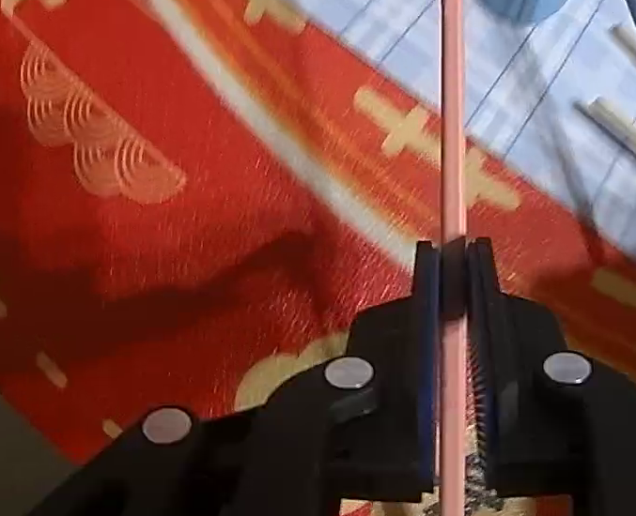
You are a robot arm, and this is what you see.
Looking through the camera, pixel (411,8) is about one hundred eighty-three millimetres away.
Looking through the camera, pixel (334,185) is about one hundred seventy-five millimetres away.
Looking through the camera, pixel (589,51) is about one hundred eighty-six millimetres away.
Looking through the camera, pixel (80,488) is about sixty-seven millimetres away.
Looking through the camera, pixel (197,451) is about seventy-seven millimetres away.
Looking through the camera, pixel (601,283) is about one hundred seventy-seven millimetres away.
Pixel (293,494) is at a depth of sixty-six millimetres.
